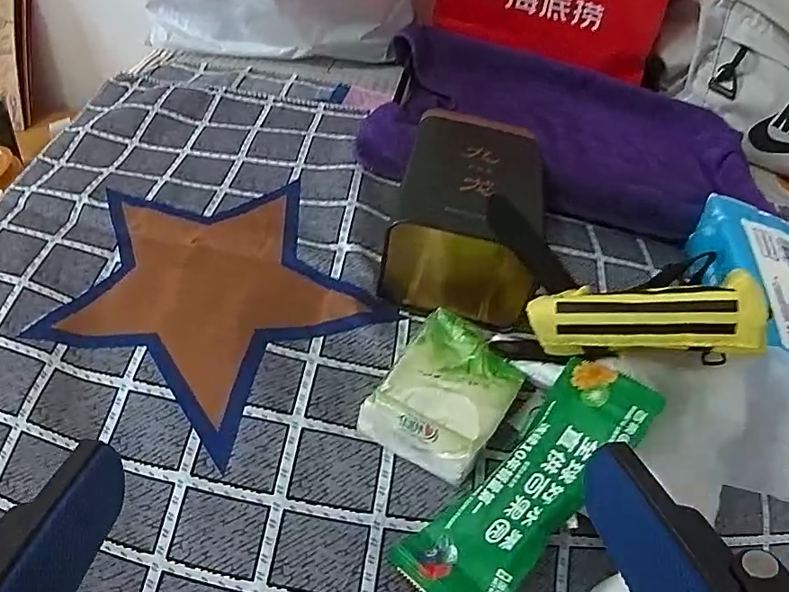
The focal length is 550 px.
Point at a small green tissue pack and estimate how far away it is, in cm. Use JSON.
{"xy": [441, 407], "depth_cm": 23.1}
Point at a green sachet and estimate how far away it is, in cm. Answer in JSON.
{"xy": [531, 506], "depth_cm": 20.1}
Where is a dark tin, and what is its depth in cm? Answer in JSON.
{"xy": [468, 222], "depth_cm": 26.2}
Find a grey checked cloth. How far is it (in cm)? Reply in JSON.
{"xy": [220, 528], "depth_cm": 21.0}
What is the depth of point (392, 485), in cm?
22.9
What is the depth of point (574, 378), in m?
0.23
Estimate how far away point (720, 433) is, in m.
0.21
